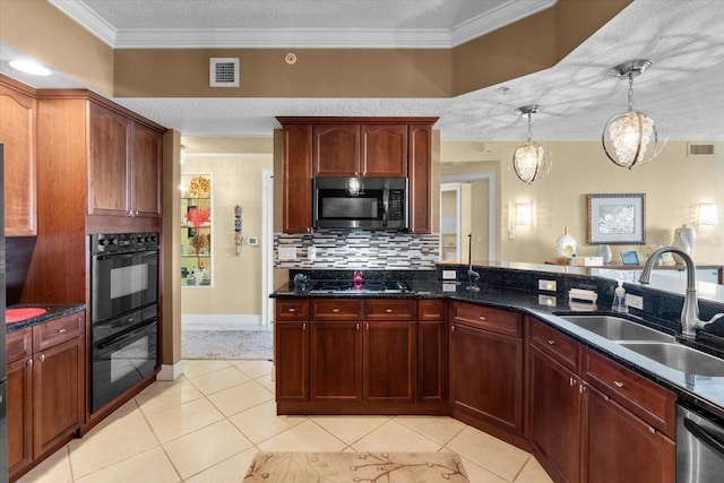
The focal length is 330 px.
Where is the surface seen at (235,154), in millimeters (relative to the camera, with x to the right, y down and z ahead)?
(-1889, -1304, 4926)

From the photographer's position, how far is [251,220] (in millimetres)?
5066

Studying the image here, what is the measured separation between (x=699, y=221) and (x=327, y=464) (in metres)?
6.27

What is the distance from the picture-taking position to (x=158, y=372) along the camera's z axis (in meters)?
3.25

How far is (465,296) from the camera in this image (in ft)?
8.27

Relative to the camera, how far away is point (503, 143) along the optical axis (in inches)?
197

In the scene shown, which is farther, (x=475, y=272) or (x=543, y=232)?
(x=543, y=232)

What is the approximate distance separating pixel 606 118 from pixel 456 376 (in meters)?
2.80

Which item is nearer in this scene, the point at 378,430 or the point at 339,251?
the point at 378,430

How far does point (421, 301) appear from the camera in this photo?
2.60 m

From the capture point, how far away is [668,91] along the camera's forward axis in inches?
99.7

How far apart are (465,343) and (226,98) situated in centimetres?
260

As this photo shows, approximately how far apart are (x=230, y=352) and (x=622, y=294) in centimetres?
392

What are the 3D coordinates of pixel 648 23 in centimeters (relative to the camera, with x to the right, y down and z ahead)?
(144, -110, 165)

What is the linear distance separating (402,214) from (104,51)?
2576 millimetres

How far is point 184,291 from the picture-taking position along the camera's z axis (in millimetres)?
5102

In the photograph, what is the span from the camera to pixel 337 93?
2.52m

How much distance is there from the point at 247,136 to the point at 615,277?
11.5 ft

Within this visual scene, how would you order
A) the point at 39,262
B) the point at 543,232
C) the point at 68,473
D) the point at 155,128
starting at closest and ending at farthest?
the point at 68,473 → the point at 39,262 → the point at 155,128 → the point at 543,232

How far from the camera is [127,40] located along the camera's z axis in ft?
8.11

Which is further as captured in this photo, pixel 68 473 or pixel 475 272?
pixel 475 272

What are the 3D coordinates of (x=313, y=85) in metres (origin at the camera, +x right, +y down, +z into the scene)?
(-0.37, -1.19, 2.51)

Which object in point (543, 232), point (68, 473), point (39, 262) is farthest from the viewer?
point (543, 232)
